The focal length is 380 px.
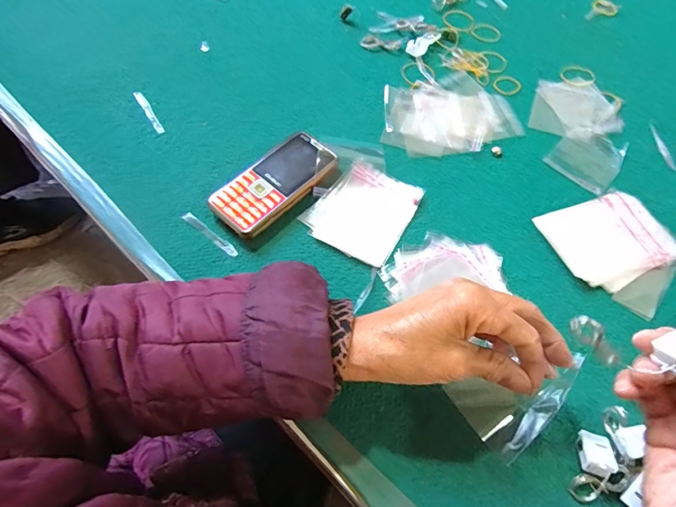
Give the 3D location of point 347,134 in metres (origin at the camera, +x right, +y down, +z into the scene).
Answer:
(0.011, -0.131, 0.425)

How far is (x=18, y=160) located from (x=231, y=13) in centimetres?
67.2

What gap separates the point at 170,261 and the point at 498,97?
401mm

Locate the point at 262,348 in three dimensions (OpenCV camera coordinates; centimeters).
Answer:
(-4.6, 5.8, 23.4)

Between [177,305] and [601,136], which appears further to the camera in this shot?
[601,136]

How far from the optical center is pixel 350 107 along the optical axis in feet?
1.45

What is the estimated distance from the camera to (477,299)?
222 millimetres

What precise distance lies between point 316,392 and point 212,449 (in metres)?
0.21

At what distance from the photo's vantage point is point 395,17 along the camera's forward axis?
1.703 feet

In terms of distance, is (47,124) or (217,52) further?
(217,52)

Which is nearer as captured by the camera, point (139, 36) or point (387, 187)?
point (387, 187)

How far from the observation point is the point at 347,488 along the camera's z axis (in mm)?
266

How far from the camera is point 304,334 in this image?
230mm

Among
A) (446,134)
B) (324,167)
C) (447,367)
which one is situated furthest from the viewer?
(446,134)

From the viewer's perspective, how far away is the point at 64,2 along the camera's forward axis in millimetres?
545

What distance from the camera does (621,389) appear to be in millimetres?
204

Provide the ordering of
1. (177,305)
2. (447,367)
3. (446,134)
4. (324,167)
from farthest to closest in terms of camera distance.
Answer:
(446,134), (324,167), (177,305), (447,367)

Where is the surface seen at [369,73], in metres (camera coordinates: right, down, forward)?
(0.038, -0.218, 0.470)

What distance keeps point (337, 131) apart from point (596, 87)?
32.0 centimetres

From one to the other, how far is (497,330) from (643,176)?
31.2 centimetres

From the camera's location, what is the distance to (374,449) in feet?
0.91

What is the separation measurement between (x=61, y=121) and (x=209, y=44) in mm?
197

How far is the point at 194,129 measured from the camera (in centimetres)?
42.5
